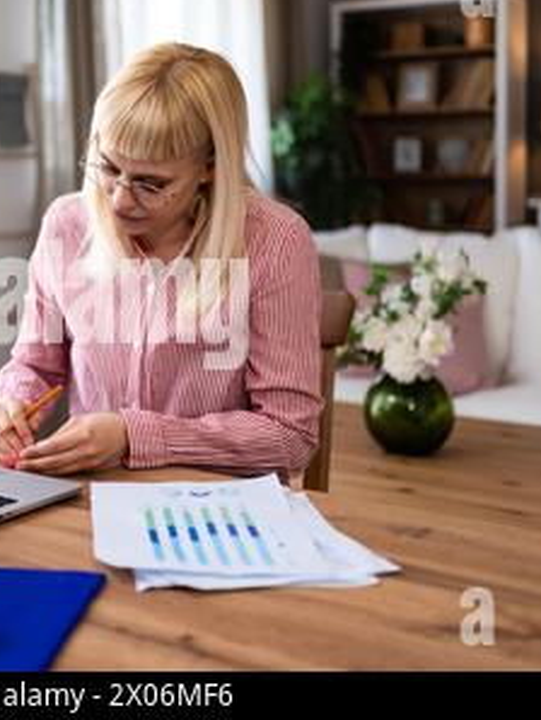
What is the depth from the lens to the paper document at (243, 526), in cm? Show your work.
Edges: (95, 559), (373, 551)
Actual size across the line of sight ≈ 24.7 cm
Size in pixels = sqrt((373 - 95)^2 + (559 - 551)^2) = 278 px
Focal length ≈ 1180 px
Depth = focal length * actual size / size in pixels = 1180 * 24.7 / 278 = 104.8 cm
